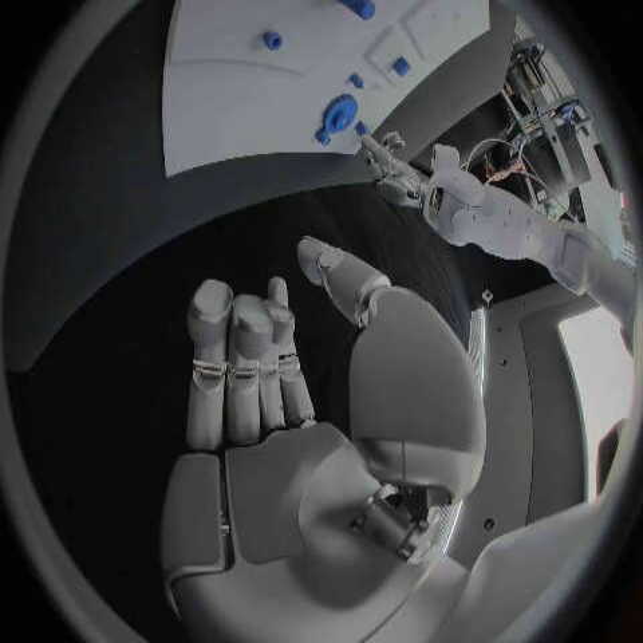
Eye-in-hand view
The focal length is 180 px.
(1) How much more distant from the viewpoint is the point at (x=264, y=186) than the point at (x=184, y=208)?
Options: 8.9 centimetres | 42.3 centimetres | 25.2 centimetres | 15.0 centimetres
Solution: 8.9 centimetres
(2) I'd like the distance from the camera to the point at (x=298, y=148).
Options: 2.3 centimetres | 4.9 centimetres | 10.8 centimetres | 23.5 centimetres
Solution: 23.5 centimetres
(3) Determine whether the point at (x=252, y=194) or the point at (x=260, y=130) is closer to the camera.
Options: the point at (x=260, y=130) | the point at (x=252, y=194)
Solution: the point at (x=260, y=130)
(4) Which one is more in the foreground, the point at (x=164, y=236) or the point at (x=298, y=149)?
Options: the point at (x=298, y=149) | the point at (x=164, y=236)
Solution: the point at (x=164, y=236)
